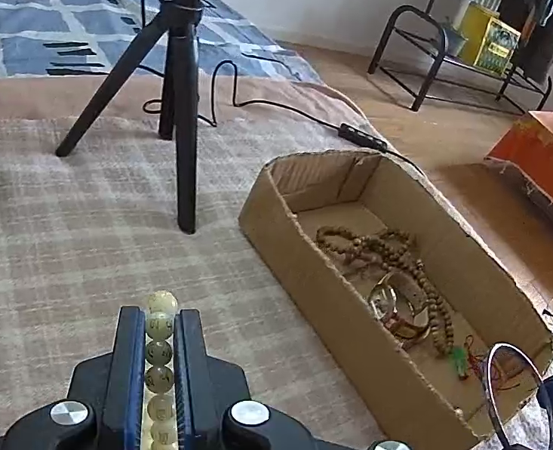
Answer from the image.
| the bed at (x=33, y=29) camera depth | 0.596 m |
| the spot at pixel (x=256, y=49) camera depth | 0.814 m |
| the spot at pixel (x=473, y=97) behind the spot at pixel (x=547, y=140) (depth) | 1.048 m |
